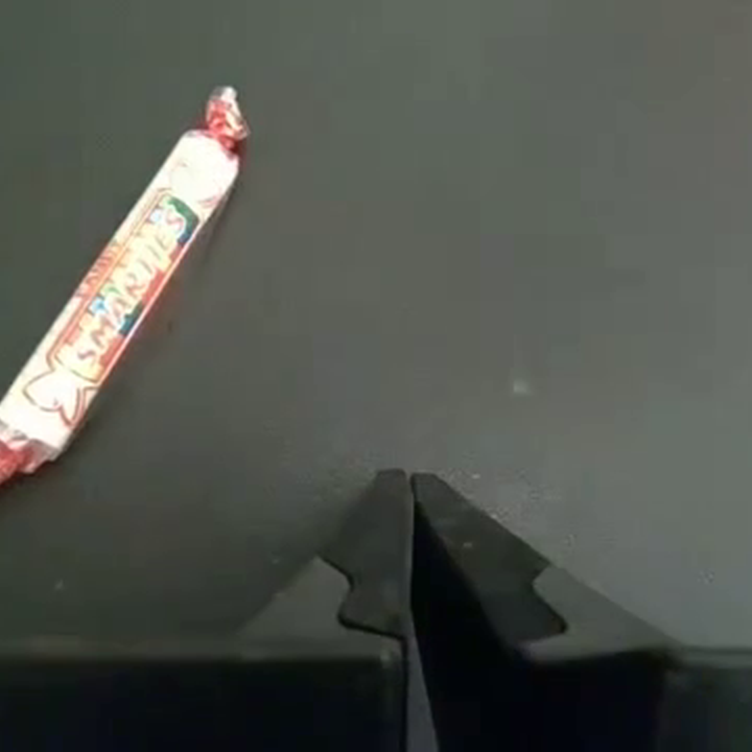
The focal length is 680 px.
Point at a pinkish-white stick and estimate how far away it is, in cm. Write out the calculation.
Pixel: (107, 293)
Edges: (71, 295), (130, 338)
Apparent span = sqrt((130 - 71)^2 + (338 - 295)^2) = 73 px
Actual span ≈ 1.2 cm
Depth = focal length * actual span / apparent span = 680 * 1.2 / 73 = 11.2 cm
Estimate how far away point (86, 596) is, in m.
0.111
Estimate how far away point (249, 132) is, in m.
0.139
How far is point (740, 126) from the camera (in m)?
0.150
